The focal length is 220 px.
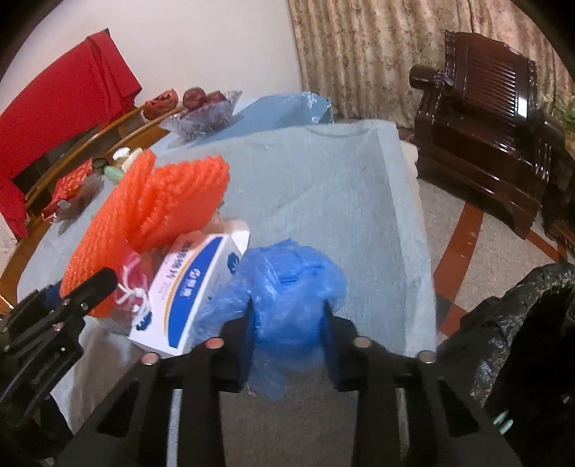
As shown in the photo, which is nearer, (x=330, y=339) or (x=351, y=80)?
(x=330, y=339)

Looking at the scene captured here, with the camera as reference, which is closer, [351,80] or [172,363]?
[172,363]

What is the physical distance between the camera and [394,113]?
1.572 metres

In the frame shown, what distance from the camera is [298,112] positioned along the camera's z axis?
634mm

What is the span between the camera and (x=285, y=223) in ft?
0.701

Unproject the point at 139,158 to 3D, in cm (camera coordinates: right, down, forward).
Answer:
(-11.2, -6.5, 13.0)

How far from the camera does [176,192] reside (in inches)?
4.97

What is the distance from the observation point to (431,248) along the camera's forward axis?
0.732 metres

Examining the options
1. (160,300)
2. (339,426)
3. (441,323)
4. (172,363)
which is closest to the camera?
(172,363)

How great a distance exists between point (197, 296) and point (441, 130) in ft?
3.813

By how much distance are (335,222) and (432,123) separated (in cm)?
103.6

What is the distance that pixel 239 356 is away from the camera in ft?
0.240

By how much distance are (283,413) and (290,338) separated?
2.20 inches

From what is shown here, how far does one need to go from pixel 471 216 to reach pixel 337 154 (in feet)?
3.142

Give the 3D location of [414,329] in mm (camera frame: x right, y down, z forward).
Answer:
(73, 49, 105)

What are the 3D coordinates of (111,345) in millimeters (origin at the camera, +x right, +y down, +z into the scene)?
(-178, 102, 152)

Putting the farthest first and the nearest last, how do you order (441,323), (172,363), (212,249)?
(441,323), (212,249), (172,363)

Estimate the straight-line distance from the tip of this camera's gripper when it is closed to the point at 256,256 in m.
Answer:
0.036

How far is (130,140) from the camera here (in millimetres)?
915

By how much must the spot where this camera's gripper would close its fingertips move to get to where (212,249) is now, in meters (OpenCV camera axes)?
(-0.058, -0.033, 0.032)

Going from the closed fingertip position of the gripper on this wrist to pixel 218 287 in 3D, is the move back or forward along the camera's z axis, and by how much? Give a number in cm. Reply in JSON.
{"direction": "forward", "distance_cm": 2.1}

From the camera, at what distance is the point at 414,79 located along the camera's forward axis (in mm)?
686

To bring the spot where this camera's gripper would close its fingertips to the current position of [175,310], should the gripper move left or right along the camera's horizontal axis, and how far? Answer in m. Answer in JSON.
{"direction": "left", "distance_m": 0.074}

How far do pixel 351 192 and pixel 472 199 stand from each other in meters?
1.130

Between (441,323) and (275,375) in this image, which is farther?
(441,323)

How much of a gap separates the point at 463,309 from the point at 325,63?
230.9 cm

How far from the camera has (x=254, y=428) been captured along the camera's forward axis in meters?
0.098
